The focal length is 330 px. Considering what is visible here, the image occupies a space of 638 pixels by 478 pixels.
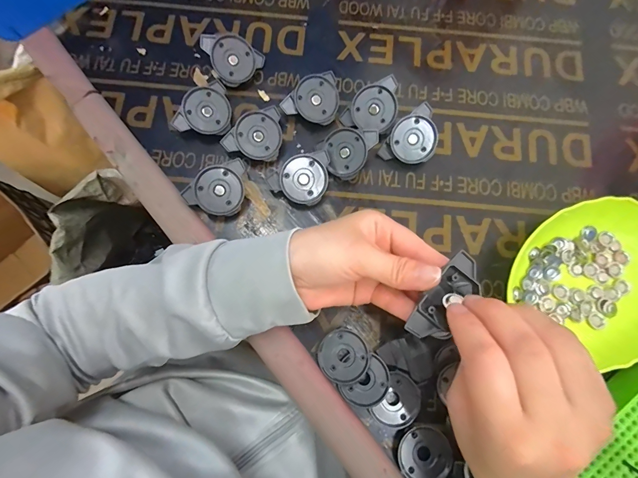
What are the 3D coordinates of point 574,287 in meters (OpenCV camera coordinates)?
(0.227, 0.043, 0.290)

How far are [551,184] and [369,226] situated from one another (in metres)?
0.22

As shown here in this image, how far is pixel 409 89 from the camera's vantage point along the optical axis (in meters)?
0.34

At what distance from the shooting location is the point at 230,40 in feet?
1.03

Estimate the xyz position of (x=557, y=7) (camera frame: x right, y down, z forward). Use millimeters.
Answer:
(265, -258, 362)

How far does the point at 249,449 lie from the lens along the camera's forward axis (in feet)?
0.99

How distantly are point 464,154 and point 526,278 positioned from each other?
130mm

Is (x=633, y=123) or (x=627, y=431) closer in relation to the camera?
(x=627, y=431)

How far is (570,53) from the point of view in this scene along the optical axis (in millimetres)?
348

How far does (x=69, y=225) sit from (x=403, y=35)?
597mm

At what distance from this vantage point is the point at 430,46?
1.142 feet

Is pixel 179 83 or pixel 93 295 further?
pixel 179 83

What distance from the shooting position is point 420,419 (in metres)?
0.27

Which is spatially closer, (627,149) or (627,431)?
(627,431)

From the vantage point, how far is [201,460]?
22.7 cm

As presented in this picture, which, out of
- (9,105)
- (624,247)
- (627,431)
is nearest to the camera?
(627,431)

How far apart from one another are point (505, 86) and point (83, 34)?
0.45 m

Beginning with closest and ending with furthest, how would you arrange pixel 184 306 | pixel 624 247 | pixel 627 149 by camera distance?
pixel 184 306 → pixel 624 247 → pixel 627 149

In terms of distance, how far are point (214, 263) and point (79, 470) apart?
0.14 m

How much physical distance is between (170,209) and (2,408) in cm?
17.6

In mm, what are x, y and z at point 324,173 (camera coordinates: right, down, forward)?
(5, -59, 295)

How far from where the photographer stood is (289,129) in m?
0.32

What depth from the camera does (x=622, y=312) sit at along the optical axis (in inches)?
11.14
